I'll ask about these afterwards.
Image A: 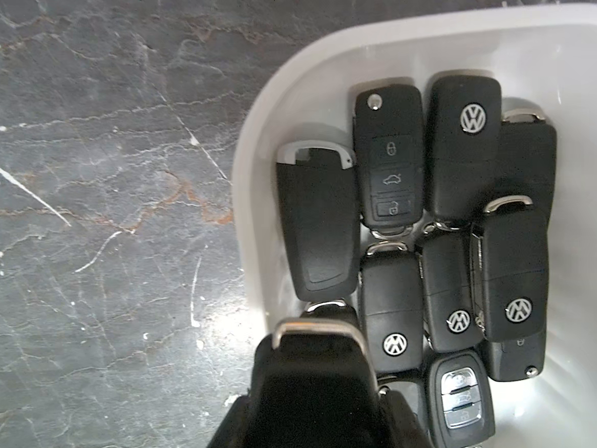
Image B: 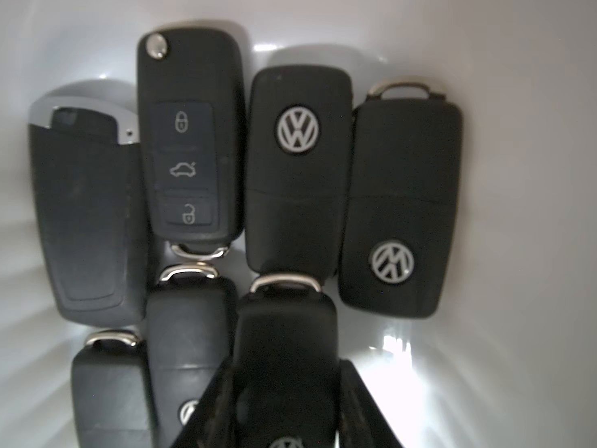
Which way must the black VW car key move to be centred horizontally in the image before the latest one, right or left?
Left
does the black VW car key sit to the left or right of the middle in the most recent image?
Left
